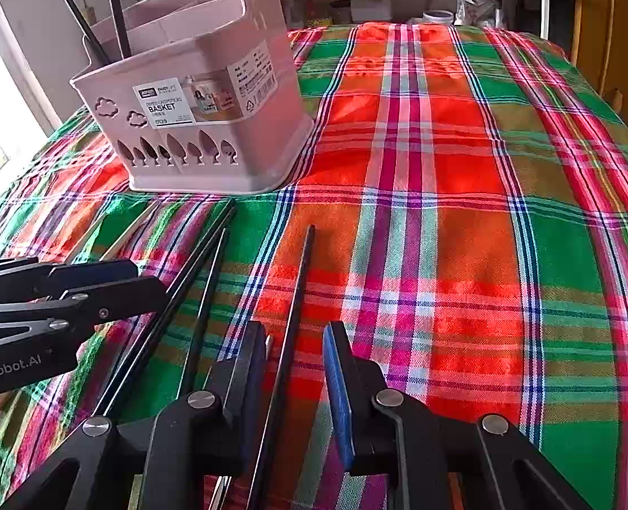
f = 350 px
> Along the viewing direction, how far away is the surface at <560, 408>? Use inches.
4.2 inches
> How far would I have to move to get from the surface at <231, 492> to the surface at <401, 305> in a straight line? Use inches.
4.3 inches
> Say whether the surface at <478, 181> sits closer to the lens than the surface at <401, 305> does. Reply YES or NO.
NO
> Looking at this photo, what's the depth of the surface at <269, 264>? Use inches.
7.2 inches
> Now find how far the surface at <478, 181> is from the surface at <560, 408>. Use inches.
5.3 inches
